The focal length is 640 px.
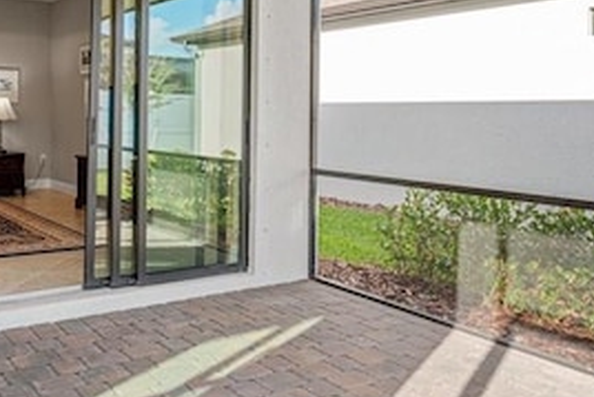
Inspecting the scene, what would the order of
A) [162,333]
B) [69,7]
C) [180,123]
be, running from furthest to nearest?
[69,7], [180,123], [162,333]

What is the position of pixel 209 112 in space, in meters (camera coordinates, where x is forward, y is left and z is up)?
(4.58, 0.65, 0.63)

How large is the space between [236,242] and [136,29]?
171 centimetres

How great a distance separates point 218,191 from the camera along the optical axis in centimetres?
471

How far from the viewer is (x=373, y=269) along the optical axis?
4835 millimetres

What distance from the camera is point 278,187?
4860 mm

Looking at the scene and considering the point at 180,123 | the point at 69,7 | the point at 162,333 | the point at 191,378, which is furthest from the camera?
the point at 69,7

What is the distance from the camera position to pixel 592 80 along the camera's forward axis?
3715mm

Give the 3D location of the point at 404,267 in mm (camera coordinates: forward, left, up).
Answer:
(4626, -668, -431)

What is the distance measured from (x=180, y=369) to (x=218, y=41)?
93.6 inches

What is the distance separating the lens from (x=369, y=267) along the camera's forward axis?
487 centimetres

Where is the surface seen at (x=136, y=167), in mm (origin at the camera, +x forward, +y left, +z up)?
(4126, 1068, 206)

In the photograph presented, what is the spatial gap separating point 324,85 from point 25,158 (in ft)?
18.0

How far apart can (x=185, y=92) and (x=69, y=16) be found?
16.6 feet

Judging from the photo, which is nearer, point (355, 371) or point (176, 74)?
point (355, 371)

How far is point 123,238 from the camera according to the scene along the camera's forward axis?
13.6ft

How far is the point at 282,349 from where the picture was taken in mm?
3604

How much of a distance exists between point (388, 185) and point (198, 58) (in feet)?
5.18

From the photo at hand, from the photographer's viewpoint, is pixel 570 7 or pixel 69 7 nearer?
pixel 570 7

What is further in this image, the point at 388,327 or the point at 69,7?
the point at 69,7

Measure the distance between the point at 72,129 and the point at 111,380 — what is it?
6.39m

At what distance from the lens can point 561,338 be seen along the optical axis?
12.6 ft

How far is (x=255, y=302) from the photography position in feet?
14.5
